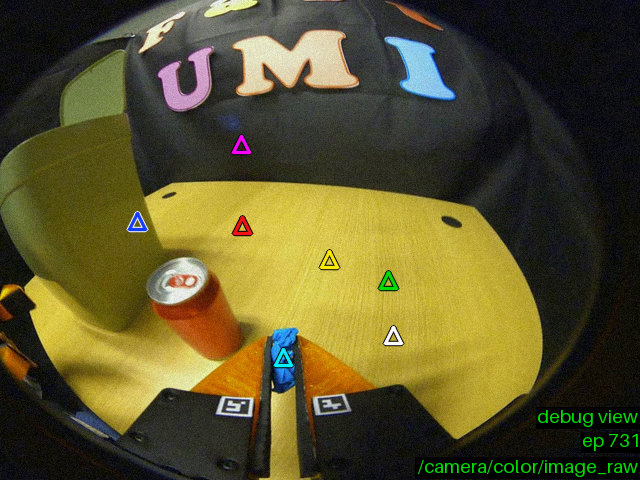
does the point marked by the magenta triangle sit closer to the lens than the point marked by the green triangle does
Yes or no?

no

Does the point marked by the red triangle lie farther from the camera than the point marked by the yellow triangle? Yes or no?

yes

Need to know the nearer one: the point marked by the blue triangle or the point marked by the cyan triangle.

That's the point marked by the cyan triangle.

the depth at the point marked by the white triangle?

Estimated at 9.0 inches.

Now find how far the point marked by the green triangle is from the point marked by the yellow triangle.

approx 4.2 inches

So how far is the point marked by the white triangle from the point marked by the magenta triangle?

29.3 inches or so.

